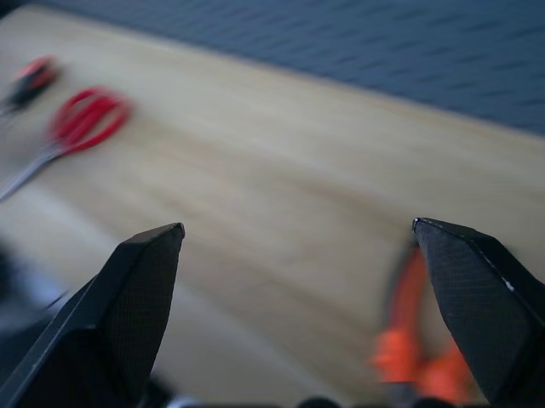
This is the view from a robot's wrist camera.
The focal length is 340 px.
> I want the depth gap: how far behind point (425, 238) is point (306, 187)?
~17.5 cm
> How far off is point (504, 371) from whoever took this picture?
~6.6 cm
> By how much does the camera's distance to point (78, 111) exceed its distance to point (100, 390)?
~31.6 cm
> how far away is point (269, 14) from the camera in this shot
~34.5 cm
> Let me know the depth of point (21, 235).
~30.4 cm
